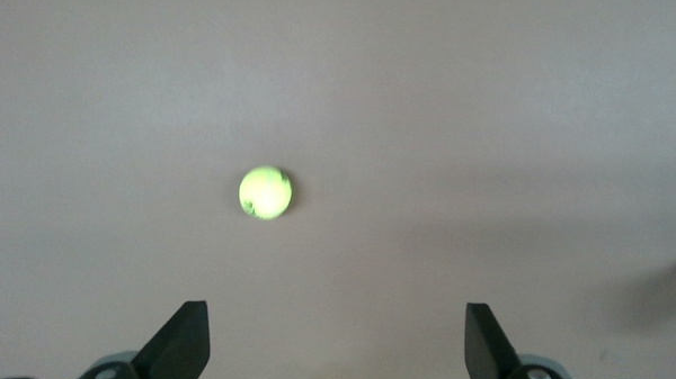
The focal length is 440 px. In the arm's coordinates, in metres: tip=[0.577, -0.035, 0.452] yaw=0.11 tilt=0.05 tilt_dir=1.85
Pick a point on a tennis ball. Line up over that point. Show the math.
Tennis ball: pixel (264, 192)
Spot straight below the gripper: (360, 196)
Error right in the picture ≈ -0.125 m
Error up in the picture ≈ 0.012 m
Picture right, in the arm's axes = (cos(yaw), sin(yaw)) = (cos(0.11), sin(0.11)) = (0.994, 0.110)
Picture up, in the arm's axes = (-sin(yaw), cos(yaw)) = (-0.110, 0.994)
Move = error right × picture right + error up × picture up = -0.125 × (0.994, 0.110) + 0.012 × (-0.110, 0.994) = (-0.126, -0.002) m
Target = tip + move = (0.577, -0.035) + (-0.126, -0.002) = (0.451, -0.037) m
Distance to move = √((-0.126)² + (-0.002)²) = 0.126 m
Lined up before moving (within 0.02 m)? 0.126 ≥ 0.02, so no
